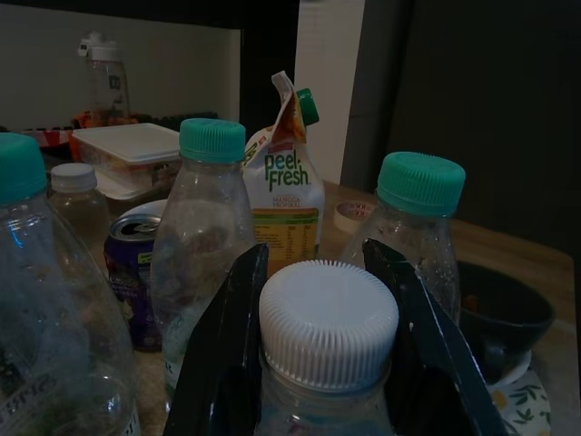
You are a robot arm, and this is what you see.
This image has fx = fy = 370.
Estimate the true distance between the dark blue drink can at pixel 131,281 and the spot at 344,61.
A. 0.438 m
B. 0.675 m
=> B.
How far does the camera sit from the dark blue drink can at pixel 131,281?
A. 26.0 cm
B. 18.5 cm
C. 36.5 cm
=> A.
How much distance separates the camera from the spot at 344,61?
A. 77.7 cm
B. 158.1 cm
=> A.
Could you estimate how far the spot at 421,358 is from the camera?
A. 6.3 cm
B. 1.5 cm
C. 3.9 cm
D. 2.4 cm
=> A.
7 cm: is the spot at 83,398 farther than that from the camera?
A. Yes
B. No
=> A.
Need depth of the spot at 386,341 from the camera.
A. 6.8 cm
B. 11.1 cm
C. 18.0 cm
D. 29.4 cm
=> A.
